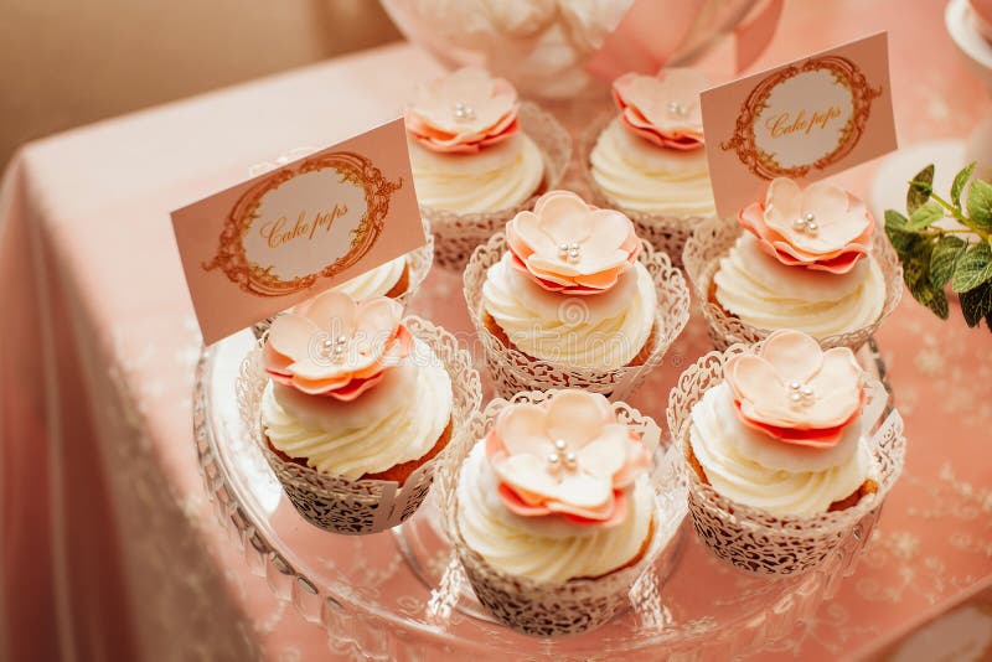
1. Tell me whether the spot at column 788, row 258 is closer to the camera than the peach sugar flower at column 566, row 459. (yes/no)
no
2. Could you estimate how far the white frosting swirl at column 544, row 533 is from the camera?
about 21.1 inches
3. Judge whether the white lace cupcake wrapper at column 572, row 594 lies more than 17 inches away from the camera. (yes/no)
yes
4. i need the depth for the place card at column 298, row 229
about 22.7 inches
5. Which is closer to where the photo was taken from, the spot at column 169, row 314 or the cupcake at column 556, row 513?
the cupcake at column 556, row 513
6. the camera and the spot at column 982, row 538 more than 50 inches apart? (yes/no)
no
